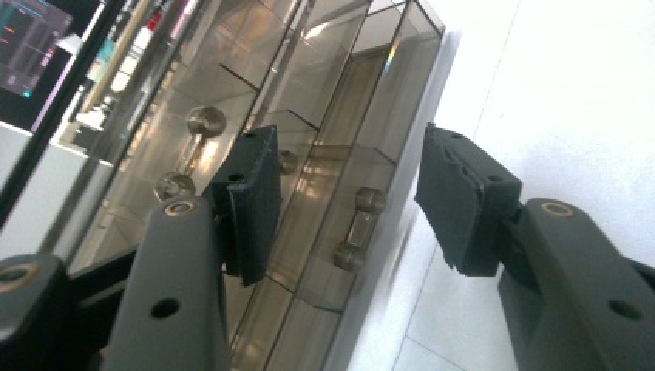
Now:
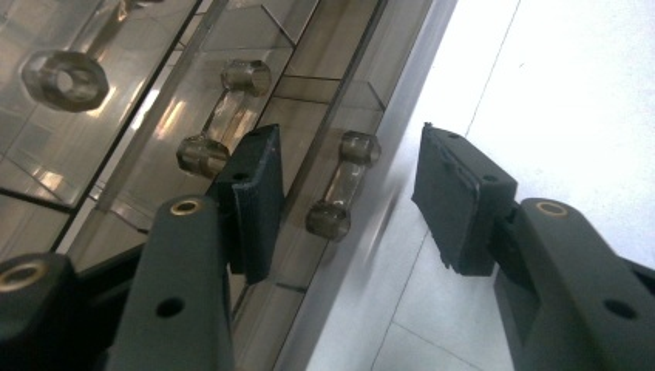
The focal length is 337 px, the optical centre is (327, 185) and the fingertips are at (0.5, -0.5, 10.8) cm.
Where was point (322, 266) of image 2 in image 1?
[354, 294]
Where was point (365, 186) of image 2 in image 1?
[384, 227]
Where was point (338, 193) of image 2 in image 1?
[355, 235]
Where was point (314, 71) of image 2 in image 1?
[336, 143]
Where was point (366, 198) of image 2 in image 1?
[385, 238]
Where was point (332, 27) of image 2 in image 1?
[354, 109]
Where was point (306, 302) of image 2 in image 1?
[344, 322]
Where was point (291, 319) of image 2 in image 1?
[330, 336]
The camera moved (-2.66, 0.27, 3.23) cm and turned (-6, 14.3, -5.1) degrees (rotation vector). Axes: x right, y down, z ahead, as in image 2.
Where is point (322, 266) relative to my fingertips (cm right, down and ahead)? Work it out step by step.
In image 1: (354, 294)
Lens distortion: small
With the camera's turn undone = (354, 294) rotated by (6, -14.3, 5.1) degrees = (262, 256)
Disparity in x = 262 - 322 = -60 px
Pixels from centre = 262 - 327 = -65 px
Depth = (focal length · move right - pixels from centre · move ahead) / disparity = (337 · (-2.66) - (-65) · 3.23) / (-60) = (-896.42 - (-209.95)) / (-60) = -686.47 / (-60) = 11.4 cm
Right of the camera = (x - centre x) · depth / focal length = (322 - 327) · 11.4 / 337 = -0.2 cm
Down from the camera = (y - centre y) · depth / focal length = (266 - 185) · 11.4 / 337 = 2.7 cm
Offset = (right, down, depth) - fingertips = (-0.2, 2.7, 11.4) - (0.5, -0.5, 10.8) = (-0.7, 3.2, 0.6) cm
Between the fingers? no
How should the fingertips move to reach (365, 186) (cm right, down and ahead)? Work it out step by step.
In image 1: (384, 227)
Lens distortion: small
With the camera's turn undone = (384, 227) rotated by (6, -14.3, 5.1) degrees = (297, 192)
Disparity in x = 297 - 365 = -68 px
Pixels from centre = 297 - 327 = -30 px
Depth = (focal length · move right - pixels from centre · move ahead) / disparity = (337 · (-2.66) - (-30) · 3.23) / (-68) = (-896.42 - (-96.9)) / (-68) = -799.52 / (-68) = 11.8 cm
Right of the camera = (x - centre x) · depth / focal length = (365 - 327) · 11.8 / 337 = 1.3 cm
Down from the camera = (y - centre y) · depth / focal length = (186 - 185) · 11.8 / 337 = 0.0 cm
Offset = (right, down, depth) - fingertips = (1.3, 0.0, 11.8) - (0.5, -0.5, 10.8) = (0.8, 0.5, 1.0) cm
Between the fingers? maybe
